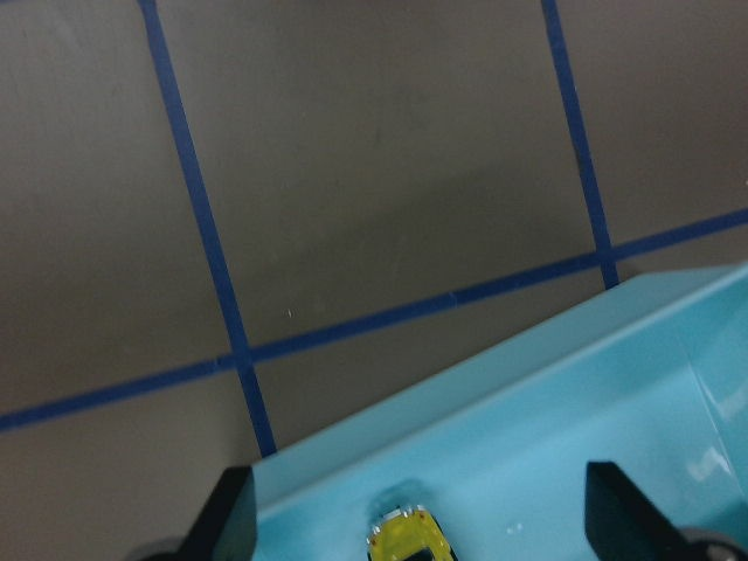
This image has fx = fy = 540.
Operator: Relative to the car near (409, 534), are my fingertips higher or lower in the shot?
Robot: higher
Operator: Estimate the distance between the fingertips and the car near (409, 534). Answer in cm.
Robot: 19.7
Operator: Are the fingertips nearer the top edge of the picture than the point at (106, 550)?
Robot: yes
